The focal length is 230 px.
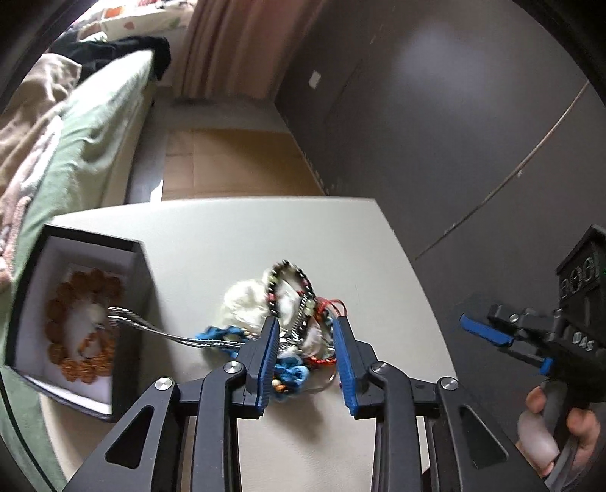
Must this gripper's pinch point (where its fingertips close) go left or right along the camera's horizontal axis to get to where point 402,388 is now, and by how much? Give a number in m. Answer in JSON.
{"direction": "right", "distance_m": 0.035}

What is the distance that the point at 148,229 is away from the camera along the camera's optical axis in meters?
0.18

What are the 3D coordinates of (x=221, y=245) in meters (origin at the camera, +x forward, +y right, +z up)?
(0.207, -0.078, 0.016)

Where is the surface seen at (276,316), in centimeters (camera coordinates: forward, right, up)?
(18.3, -2.2, -4.3)

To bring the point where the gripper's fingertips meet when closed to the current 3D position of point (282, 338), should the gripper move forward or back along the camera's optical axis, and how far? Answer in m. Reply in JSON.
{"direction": "forward", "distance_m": 0.041}

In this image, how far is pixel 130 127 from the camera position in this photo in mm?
479

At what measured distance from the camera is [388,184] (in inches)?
27.48

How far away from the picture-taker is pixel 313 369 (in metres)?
0.18

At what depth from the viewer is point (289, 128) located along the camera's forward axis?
3.908ft

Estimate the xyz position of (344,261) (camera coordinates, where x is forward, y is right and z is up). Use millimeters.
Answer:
(252, 43, 1)

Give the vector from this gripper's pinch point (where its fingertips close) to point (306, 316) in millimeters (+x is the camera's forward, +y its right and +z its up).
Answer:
(62, 2, -11)

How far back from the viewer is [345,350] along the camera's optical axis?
0.09 metres

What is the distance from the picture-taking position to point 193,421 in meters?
0.13

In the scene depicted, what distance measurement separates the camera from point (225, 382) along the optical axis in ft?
0.22

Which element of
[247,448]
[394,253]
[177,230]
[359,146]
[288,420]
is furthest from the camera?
[359,146]

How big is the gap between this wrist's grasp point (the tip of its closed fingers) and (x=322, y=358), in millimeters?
69

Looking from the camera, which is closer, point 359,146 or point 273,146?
point 359,146

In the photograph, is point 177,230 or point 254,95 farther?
point 254,95

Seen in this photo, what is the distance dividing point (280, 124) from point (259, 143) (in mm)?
291

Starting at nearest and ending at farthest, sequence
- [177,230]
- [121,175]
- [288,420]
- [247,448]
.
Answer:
[247,448]
[288,420]
[177,230]
[121,175]

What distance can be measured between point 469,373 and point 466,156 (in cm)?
58.9

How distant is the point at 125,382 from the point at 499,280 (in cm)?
66.3

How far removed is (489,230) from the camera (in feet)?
1.41

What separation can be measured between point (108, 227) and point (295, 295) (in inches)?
7.70

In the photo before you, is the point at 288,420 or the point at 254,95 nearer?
the point at 288,420

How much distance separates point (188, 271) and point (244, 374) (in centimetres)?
13.8

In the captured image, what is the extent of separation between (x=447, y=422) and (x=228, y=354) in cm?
15.4
